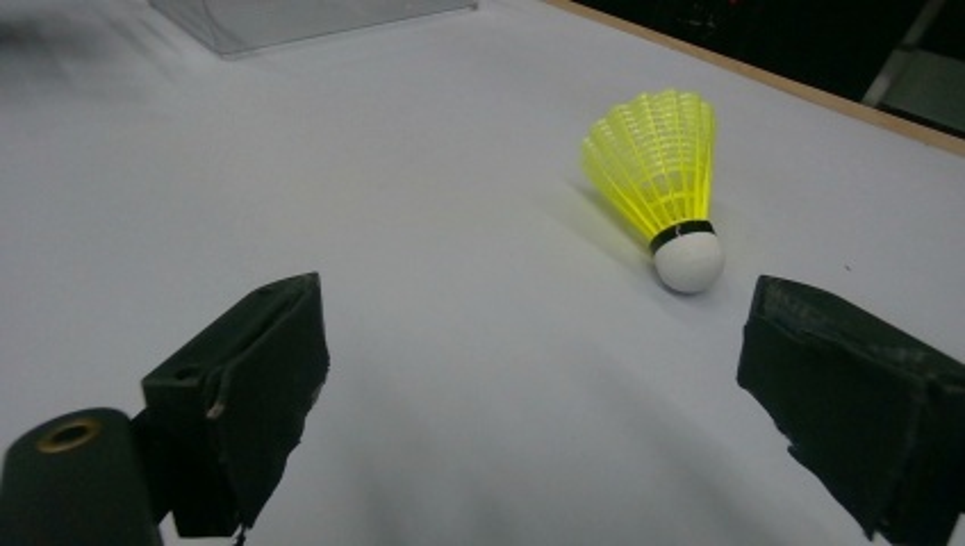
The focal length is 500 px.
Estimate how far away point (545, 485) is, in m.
0.148
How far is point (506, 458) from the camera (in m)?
0.154
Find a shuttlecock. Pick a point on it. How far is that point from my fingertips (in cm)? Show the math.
Where the fingertips would meet: pixel (520, 301), depth ≈ 11.2 cm
Shuttlecock: pixel (647, 144), depth ≈ 21.5 cm
Ahead = object depth - fingertip depth = 21.5 - 11.2 = 10.3 cm
Right of the fingertips ≈ 6.3 cm
Down from the fingertips ≈ -6.2 cm
Distance = √(ahead² + right² + down²) = √(10.3² + 6.3² + (-6.2)²) = 13.6 cm
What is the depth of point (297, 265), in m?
0.208
